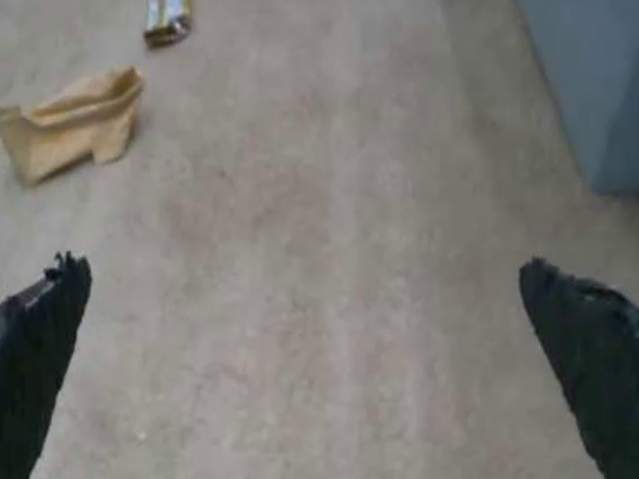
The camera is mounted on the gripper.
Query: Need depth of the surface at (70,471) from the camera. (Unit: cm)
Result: 43.6 cm.
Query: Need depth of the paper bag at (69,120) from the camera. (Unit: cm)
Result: 65.6 cm.
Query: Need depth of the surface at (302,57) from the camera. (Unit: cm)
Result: 78.7 cm.
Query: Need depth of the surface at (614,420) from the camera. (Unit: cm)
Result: 10.1 cm.
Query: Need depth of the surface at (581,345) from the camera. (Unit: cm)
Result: 10.9 cm.
